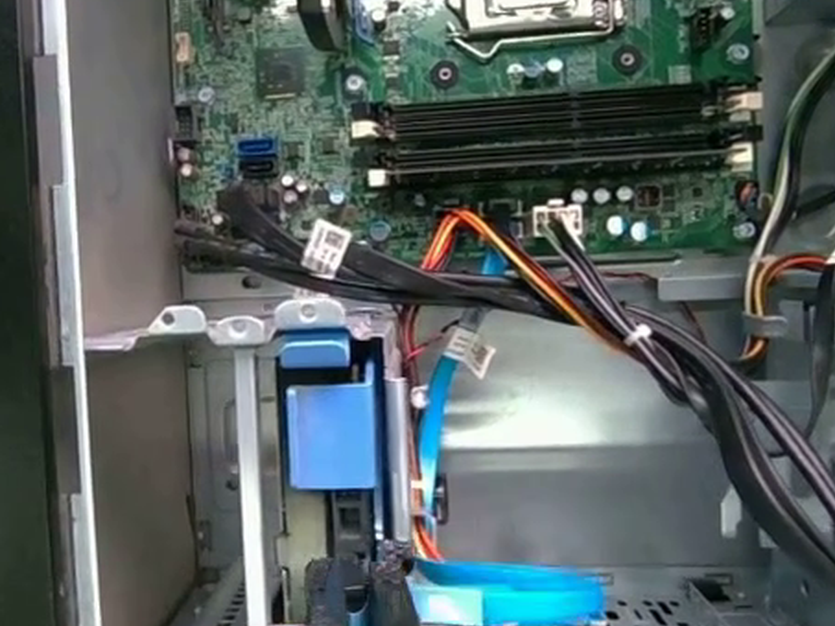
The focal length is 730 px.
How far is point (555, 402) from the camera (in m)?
0.33
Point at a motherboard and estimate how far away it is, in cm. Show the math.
Position in the image: (509, 37)
Edge pixels: (174, 57), (754, 57)
Span in pixels = 754 - 174 = 580 px
True span ≈ 24.3 cm
Depth = focal length × true span / span in pixels = 730 × 24.3 / 580 = 30.6 cm
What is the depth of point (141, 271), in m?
0.28
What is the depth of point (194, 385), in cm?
34.6
